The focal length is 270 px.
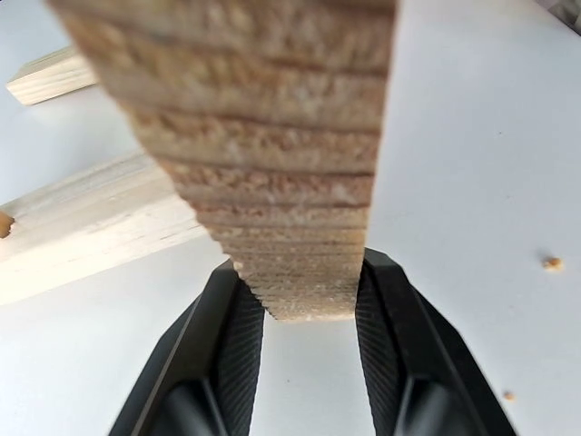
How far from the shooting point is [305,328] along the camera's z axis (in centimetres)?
8.5

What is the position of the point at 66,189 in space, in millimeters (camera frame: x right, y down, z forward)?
(-97, -19, 115)

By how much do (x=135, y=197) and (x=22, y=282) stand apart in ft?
0.204

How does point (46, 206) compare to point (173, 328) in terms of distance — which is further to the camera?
point (46, 206)

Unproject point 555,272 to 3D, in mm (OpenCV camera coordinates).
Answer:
(82, 12, 88)

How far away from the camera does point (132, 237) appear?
10.6 centimetres

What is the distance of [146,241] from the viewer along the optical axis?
0.108 metres

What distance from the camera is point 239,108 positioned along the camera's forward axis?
0.038 meters

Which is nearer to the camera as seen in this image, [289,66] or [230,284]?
[289,66]

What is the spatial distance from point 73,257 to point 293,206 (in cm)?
10.5

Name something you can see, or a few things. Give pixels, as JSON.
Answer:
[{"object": "board", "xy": [273, 136]}]

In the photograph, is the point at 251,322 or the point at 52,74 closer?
the point at 251,322

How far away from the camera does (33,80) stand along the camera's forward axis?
0.625ft

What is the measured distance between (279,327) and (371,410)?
0.110 ft

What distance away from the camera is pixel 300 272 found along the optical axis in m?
0.067

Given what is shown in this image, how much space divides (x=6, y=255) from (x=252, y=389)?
10.9 cm

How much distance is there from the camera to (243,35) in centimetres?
3.4

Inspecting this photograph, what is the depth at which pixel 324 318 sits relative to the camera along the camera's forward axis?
0.086 metres
